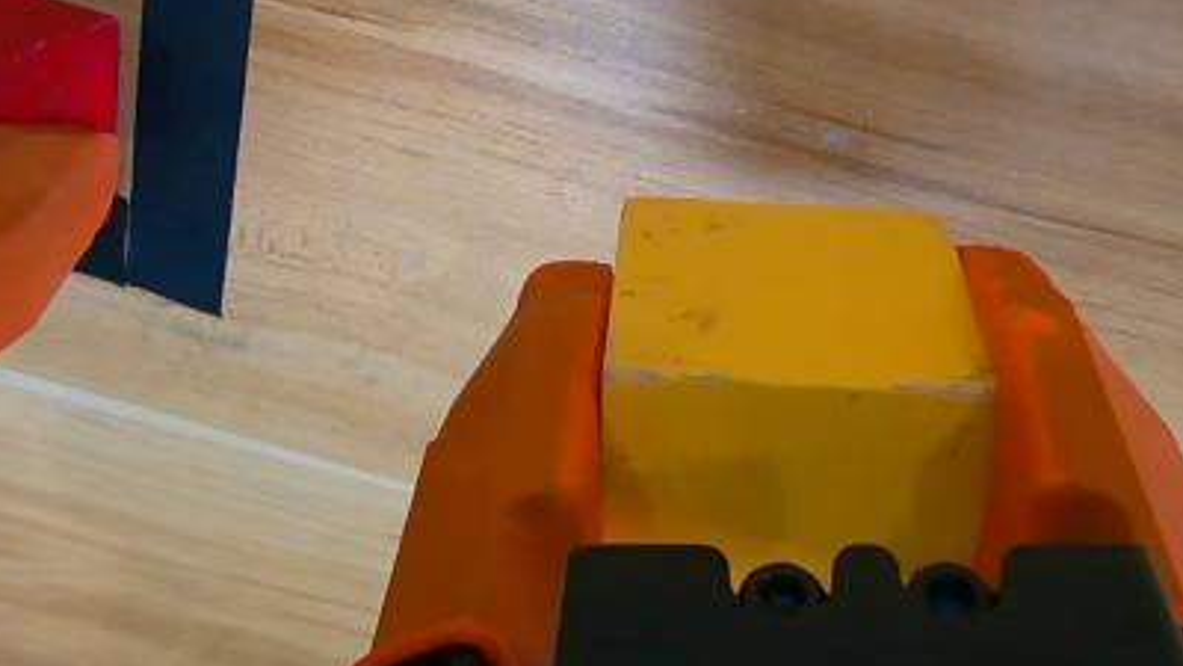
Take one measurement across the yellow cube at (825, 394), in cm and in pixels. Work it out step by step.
Real size ≈ 4.0 cm
Edges: (604, 384), (991, 402)
Apparent size = √((991 − 604)² + (402 − 384)²) = 387 px
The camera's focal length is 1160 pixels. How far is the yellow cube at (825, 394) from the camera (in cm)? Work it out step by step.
Depth = focal length × real size / apparent size = 1160 × 4.0 / 387 = 12.0 cm
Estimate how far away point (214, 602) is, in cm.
26.1
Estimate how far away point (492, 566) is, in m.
0.095
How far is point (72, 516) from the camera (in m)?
0.255
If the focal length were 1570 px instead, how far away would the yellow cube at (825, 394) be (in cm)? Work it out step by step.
Depth = focal length × real size / apparent size = 1570 × 4.0 / 387 = 16.2 cm
